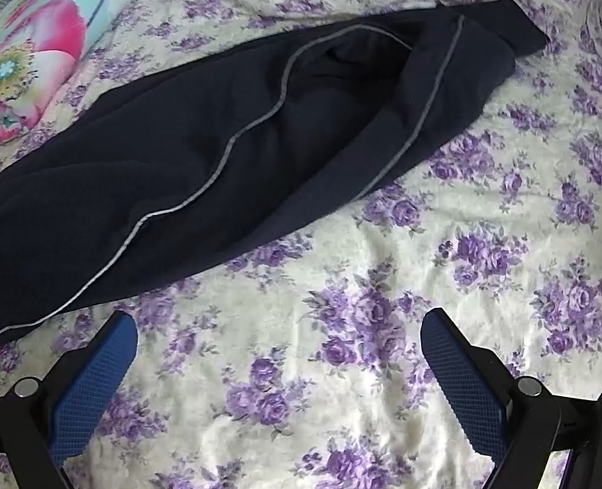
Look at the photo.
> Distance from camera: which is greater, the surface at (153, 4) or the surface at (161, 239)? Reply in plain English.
Of the surface at (153, 4) and the surface at (161, 239), the more remote from the camera is the surface at (153, 4).
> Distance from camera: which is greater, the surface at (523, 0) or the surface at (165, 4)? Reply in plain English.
Of the surface at (523, 0) and the surface at (165, 4), the more remote from the camera is the surface at (165, 4).
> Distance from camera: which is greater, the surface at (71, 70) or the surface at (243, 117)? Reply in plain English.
Of the surface at (71, 70) and the surface at (243, 117), the more remote from the camera is the surface at (71, 70).
